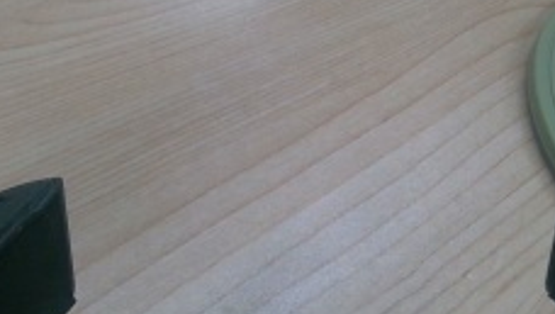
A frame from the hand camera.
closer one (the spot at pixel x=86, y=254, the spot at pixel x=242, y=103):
spot at pixel x=86, y=254
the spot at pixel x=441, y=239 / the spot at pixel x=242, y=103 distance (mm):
80
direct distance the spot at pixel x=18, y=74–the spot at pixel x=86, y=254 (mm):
76
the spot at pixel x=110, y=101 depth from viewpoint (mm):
181
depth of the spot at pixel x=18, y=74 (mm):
184
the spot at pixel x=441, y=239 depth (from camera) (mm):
164
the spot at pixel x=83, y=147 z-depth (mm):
170
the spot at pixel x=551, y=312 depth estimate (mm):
154
